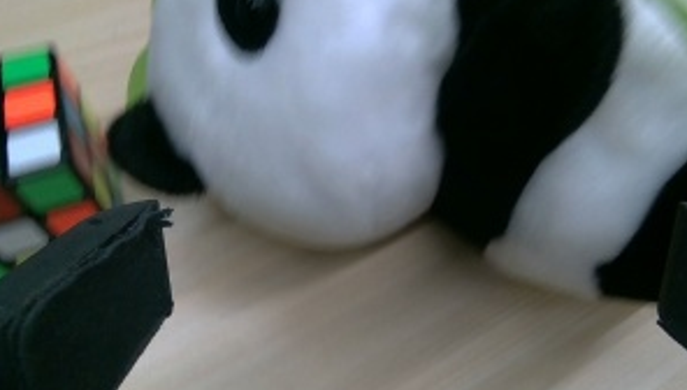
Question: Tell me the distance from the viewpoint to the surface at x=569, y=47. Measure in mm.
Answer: 120 mm

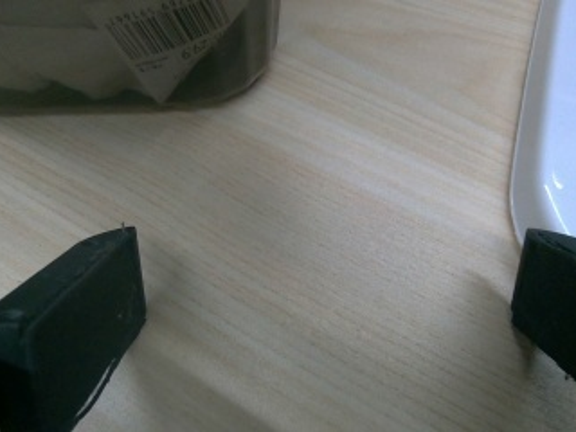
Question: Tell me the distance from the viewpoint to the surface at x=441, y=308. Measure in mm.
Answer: 97 mm

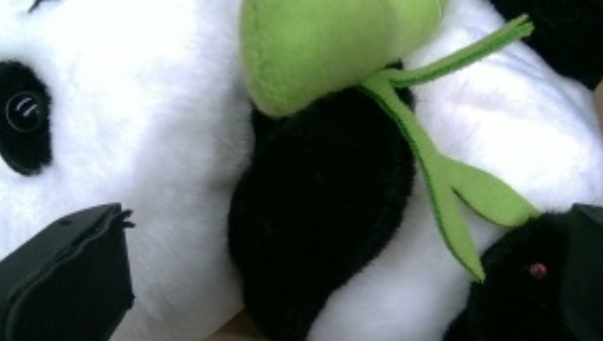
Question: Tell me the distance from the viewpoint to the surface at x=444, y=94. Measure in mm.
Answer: 114 mm

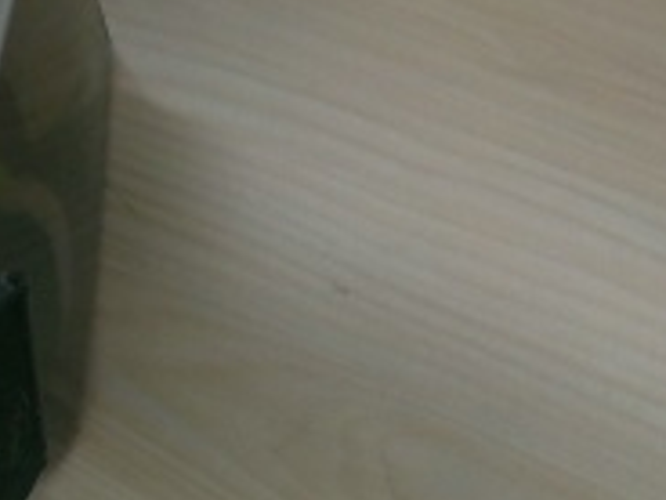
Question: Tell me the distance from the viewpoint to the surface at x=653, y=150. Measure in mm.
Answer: 288 mm

